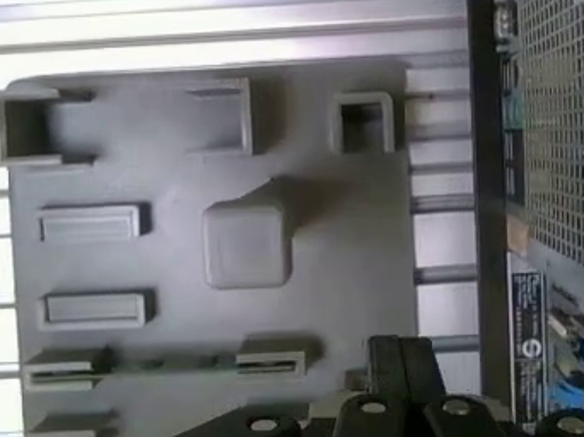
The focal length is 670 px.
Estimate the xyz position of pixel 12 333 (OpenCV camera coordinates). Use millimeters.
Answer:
(-155, 63, 395)

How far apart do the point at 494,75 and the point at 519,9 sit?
4.8 centimetres

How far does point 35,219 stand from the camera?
37.1cm

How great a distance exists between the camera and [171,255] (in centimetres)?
37.5

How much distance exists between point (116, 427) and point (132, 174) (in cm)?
13.9

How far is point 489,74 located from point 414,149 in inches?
2.28

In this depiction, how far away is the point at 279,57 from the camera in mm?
366

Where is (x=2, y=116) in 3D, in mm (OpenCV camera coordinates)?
(-141, -50, 338)

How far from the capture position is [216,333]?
37.9 cm

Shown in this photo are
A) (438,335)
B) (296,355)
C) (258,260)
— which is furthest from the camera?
(438,335)

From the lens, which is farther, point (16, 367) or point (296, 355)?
point (16, 367)

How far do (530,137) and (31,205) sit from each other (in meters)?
0.26

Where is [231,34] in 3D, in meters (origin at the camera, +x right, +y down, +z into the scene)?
(-0.033, -0.101, 0.367)

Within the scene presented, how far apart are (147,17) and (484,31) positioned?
0.601 feet

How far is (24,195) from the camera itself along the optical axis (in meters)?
0.38

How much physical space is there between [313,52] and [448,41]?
75mm

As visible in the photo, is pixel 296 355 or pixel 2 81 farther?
pixel 2 81

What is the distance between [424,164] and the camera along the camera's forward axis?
0.37m

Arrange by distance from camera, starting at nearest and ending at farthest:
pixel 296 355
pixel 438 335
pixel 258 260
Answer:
pixel 258 260, pixel 296 355, pixel 438 335

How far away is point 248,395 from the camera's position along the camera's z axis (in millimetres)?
380

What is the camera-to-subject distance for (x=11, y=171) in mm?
379

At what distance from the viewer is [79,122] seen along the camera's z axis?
37.3 centimetres

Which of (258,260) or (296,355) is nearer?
(258,260)
